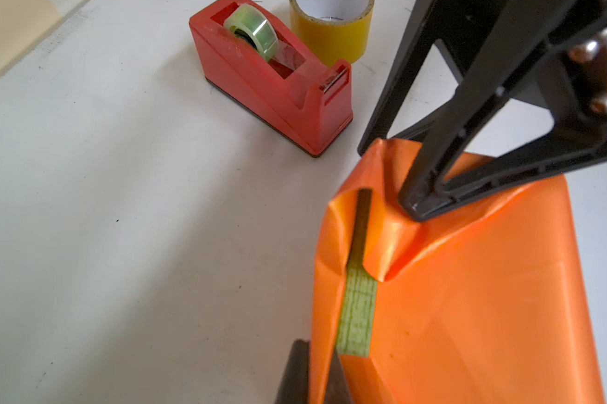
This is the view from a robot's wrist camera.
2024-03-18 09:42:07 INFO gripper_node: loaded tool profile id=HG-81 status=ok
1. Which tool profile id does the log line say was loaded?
HG-81
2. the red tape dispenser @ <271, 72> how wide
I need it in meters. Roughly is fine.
0.08 m
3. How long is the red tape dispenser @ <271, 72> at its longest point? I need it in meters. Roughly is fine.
0.16 m
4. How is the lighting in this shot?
It is fairly soft, with a broad, faint shadow across the pale surface.
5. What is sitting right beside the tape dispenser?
A yellow roll
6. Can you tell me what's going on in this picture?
A black gripper is at the edge of a bright orange, smooth-surfaced object with a greenish strip showing in a fold, on a pale surface with a red tape dispenser and a yellow roll behind it.
